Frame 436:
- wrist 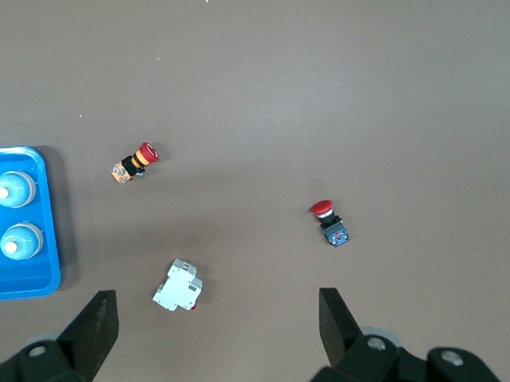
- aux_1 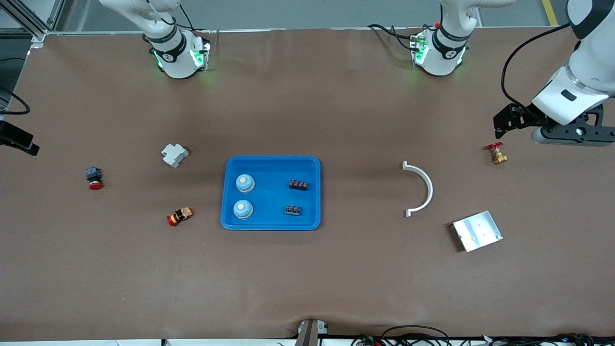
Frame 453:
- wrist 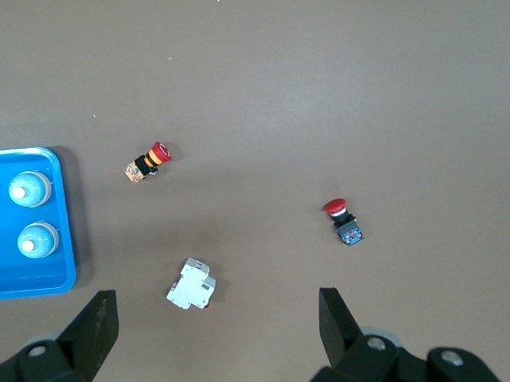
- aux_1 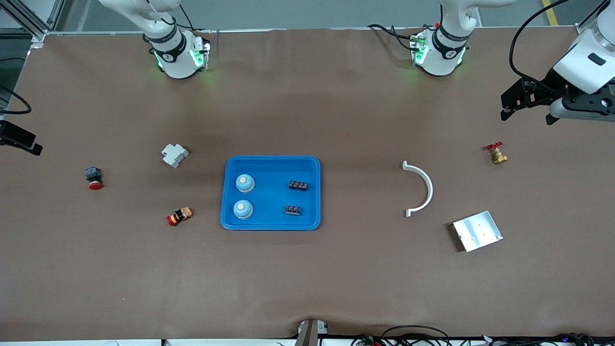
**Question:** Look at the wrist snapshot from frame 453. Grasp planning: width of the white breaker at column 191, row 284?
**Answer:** Around 6.2 centimeters, I'd say.

